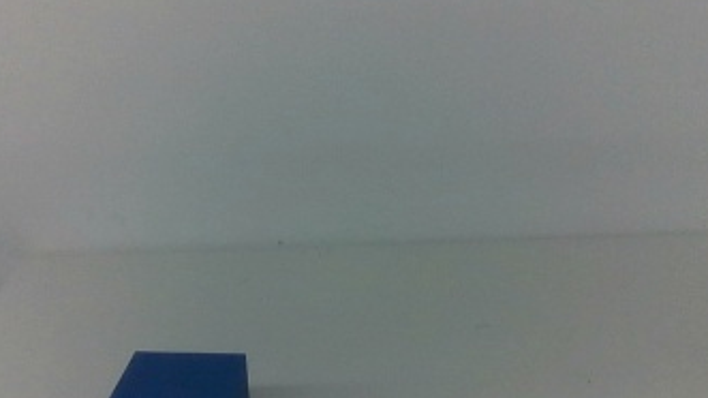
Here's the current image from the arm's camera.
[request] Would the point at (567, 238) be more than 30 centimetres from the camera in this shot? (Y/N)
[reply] Y
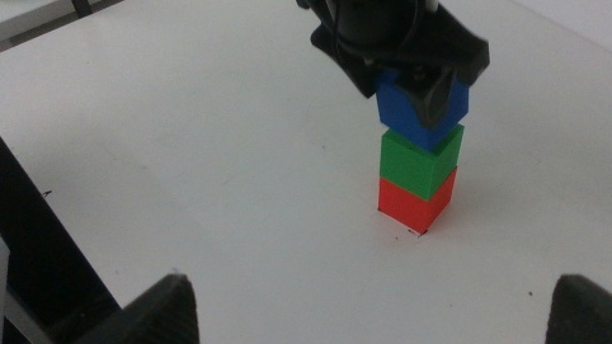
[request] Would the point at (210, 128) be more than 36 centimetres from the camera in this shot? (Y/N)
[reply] Y
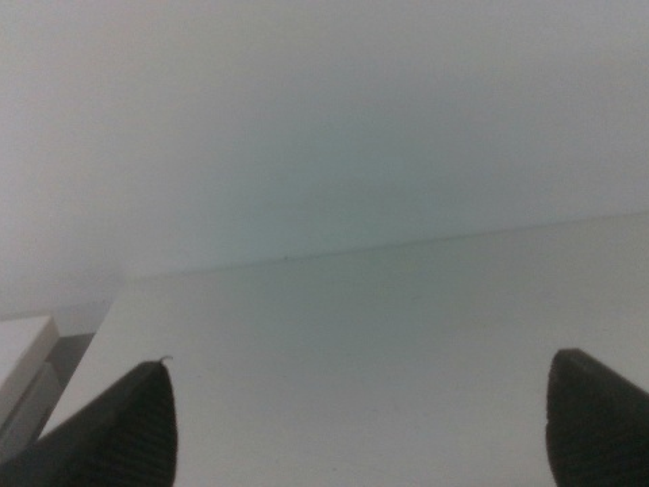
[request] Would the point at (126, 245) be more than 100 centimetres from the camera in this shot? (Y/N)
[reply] N
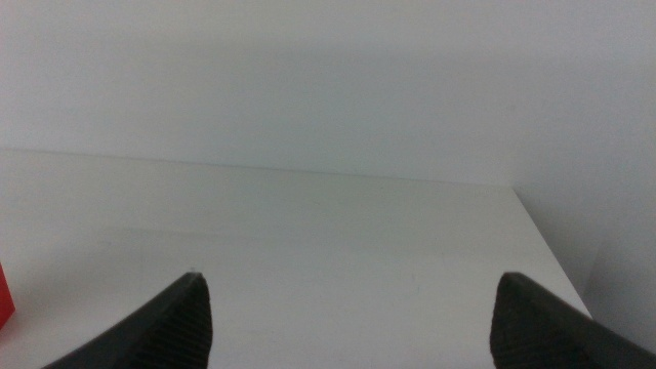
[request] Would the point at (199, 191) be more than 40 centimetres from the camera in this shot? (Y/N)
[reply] Y
